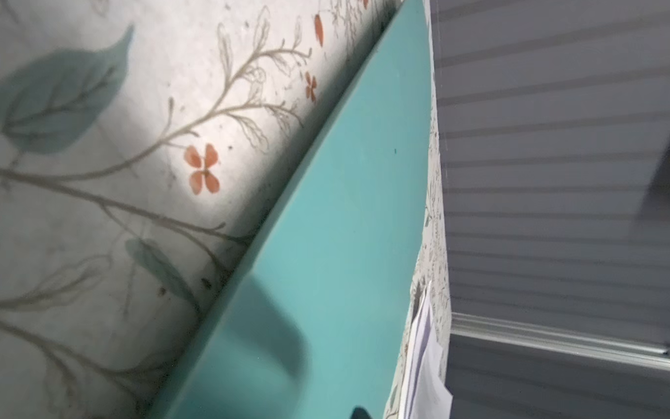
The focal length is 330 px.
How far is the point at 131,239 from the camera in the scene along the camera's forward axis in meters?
0.067

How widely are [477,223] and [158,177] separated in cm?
69.3

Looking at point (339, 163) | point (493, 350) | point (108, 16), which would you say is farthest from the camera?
point (493, 350)

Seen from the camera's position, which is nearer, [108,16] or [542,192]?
[108,16]

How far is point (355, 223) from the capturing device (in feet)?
0.581

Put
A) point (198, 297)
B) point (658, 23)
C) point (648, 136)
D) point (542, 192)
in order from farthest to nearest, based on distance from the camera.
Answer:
point (542, 192)
point (648, 136)
point (658, 23)
point (198, 297)

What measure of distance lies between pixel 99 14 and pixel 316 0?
0.109 m

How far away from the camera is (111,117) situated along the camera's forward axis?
0.064 metres

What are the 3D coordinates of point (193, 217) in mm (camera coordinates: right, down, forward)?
(-38, 2, 84)

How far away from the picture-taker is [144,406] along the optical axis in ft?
0.223

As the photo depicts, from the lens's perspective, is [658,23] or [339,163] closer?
[339,163]

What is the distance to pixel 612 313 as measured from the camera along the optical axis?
76.1 cm

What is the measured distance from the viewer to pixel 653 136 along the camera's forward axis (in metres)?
0.515

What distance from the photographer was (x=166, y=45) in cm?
7.7

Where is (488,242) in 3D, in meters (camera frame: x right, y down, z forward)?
(0.299, 0.065, 0.720)

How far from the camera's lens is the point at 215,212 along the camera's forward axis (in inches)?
3.62

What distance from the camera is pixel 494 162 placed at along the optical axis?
59.7 cm

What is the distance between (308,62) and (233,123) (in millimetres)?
61

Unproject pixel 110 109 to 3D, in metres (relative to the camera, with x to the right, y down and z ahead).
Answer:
(-0.046, -0.019, 0.063)

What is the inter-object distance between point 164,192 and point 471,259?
0.774 m

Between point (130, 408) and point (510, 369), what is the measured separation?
951 millimetres

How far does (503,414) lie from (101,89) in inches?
37.07

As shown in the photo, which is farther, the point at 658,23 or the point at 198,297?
the point at 658,23
